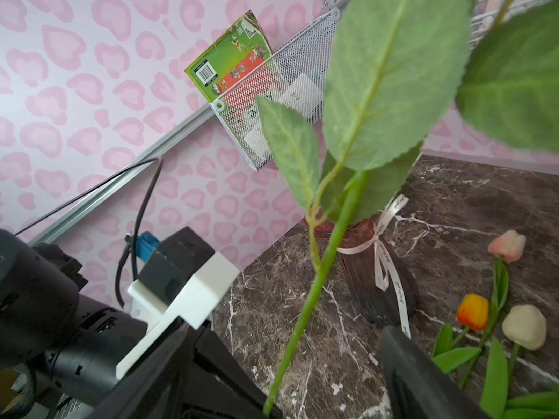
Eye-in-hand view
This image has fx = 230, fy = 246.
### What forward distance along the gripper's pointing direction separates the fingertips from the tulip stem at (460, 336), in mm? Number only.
152

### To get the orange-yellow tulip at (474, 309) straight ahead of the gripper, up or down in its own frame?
down

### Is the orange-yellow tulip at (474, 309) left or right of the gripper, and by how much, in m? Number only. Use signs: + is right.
0.256

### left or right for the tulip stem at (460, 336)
right

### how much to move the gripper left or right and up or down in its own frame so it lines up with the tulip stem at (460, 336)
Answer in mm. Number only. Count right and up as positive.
(240, -198)

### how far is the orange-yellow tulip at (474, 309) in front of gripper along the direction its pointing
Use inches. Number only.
6.5

